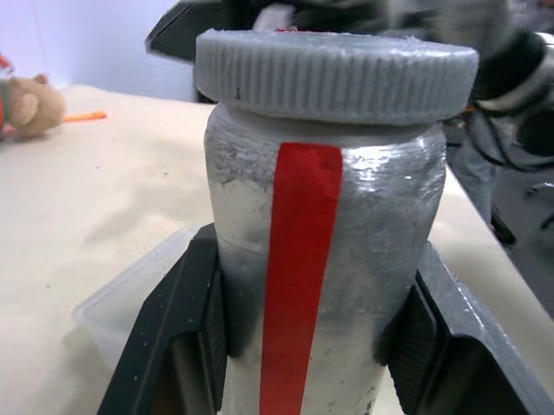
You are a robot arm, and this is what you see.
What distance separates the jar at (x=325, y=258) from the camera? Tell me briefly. About 58 mm.
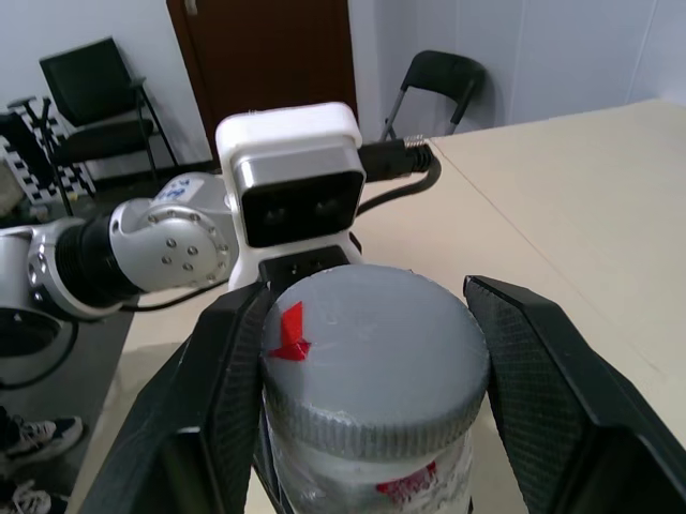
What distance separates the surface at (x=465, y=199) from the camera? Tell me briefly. About 487 mm.
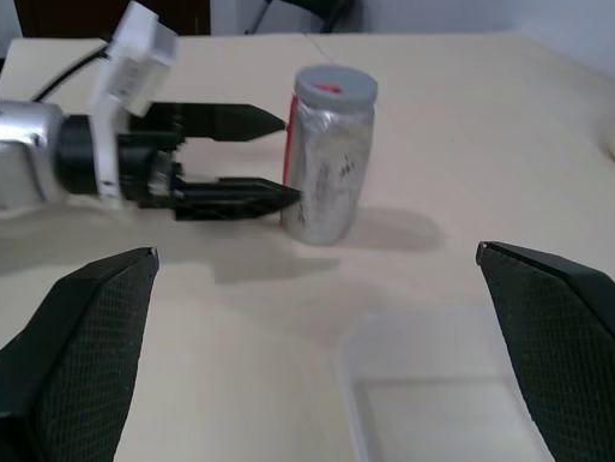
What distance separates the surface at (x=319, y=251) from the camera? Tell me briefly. About 316 mm.
